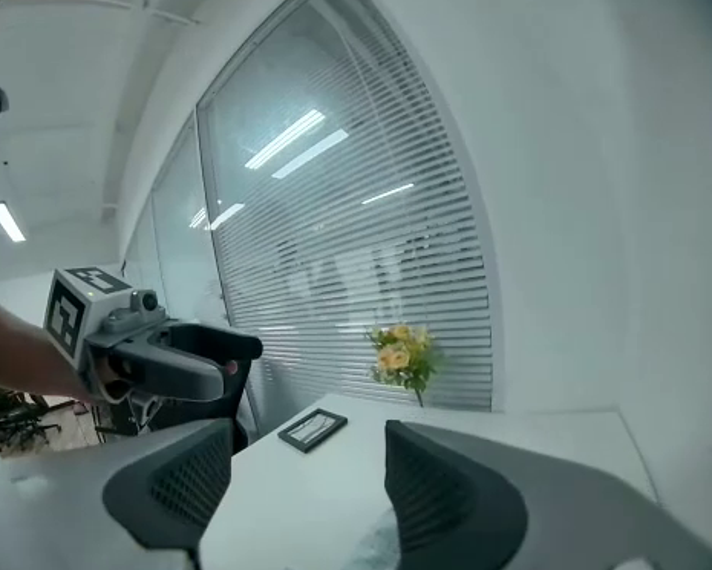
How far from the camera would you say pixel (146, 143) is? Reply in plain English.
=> Roughly 1537 millimeters from the viewpoint.
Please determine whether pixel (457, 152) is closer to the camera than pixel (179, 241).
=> Yes
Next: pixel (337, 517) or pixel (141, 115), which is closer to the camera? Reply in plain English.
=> Pixel (337, 517) is closer.
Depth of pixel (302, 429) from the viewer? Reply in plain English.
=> Its depth is about 539 millimeters.
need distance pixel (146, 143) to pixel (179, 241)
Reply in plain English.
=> ~1442 millimeters
